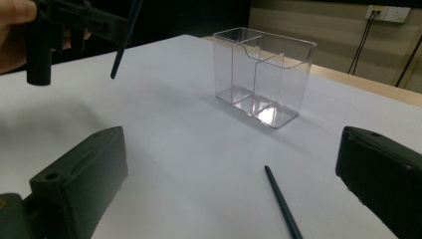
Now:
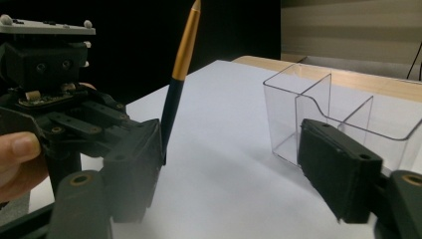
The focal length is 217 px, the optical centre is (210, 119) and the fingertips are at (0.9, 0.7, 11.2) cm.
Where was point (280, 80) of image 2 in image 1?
[226, 36]
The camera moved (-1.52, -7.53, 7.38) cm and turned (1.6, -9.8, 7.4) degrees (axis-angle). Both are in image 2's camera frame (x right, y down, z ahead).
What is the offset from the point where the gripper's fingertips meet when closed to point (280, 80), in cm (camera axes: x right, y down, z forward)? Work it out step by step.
Match in image 1: (226, 36)
Lens distortion: small
With the camera's turn undone = (226, 36) rotated by (-1.6, 9.8, -7.4) degrees = (253, 37)
Shift in y = 37 - 80 = -43 px
Pixels from centre = 37 - 119 = -82 px
Depth = (focal length × move down - pixels from centre × move ahead) / shift = (217 × (-7.53) - (-82) × 7.38) / (-43) = (-1634.01 - (-605.16)) / (-43) = -1028.85 / (-43) = 23.9 cm
Right of the camera = (x - centre x) × depth / focal length = (280 - 210) × 23.9 / 217 = 7.7 cm
Down from the camera = (y - centre y) × depth / focal length = (80 - 119) × 23.9 / 217 = -4.3 cm
Offset = (right, down, depth) - fingertips = (7.7, -4.3, 23.9) - (0.9, 0.7, 11.2) = (6.8, -5.0, 12.7) cm
Between the fingers? no
